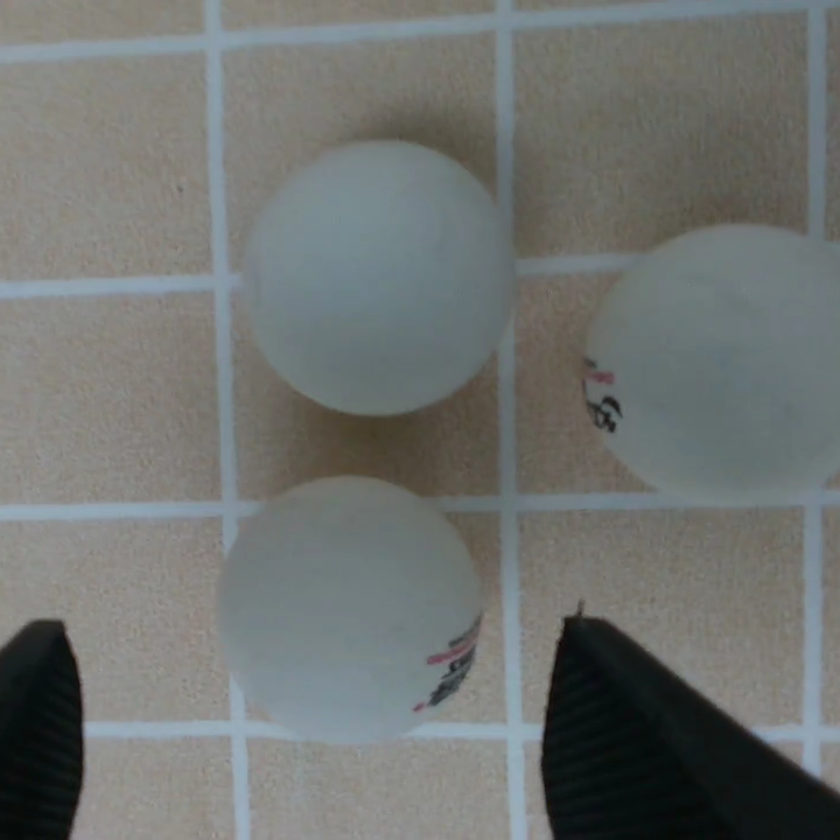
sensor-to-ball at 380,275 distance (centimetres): 14.3
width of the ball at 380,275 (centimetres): 3.8
